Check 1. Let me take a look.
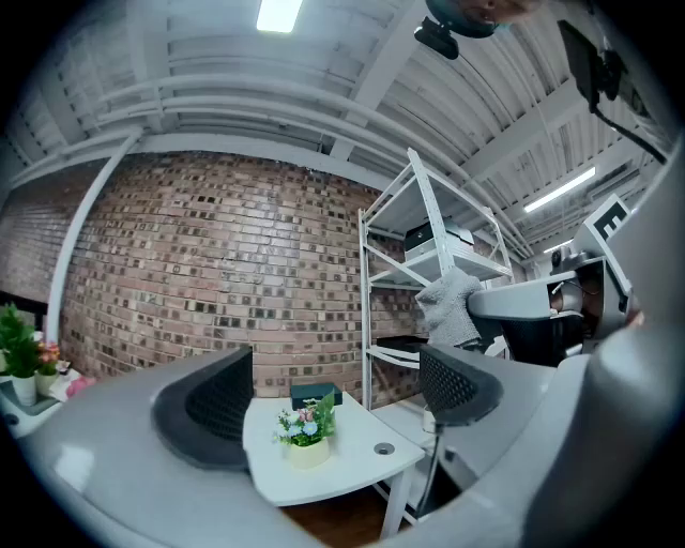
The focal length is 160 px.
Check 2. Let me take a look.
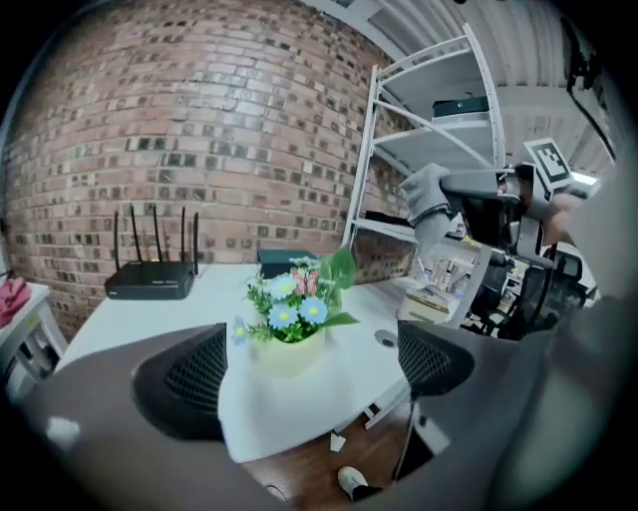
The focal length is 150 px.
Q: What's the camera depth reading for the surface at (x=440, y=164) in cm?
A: 61.1cm
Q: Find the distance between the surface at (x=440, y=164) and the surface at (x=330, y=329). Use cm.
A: 95.7cm
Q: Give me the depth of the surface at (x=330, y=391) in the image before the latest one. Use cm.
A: 68.1cm
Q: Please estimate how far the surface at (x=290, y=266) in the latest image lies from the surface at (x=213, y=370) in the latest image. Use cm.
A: 48.4cm
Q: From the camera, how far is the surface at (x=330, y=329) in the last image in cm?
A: 33.1cm
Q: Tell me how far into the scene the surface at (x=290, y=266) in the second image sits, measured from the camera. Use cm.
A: 53.9cm
